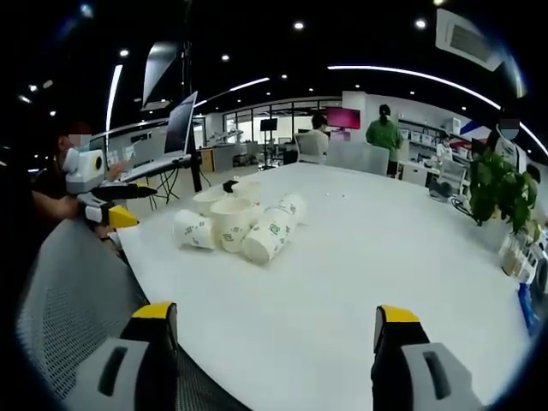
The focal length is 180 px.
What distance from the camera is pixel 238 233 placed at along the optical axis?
32.2 centimetres

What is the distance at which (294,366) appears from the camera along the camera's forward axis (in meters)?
0.129
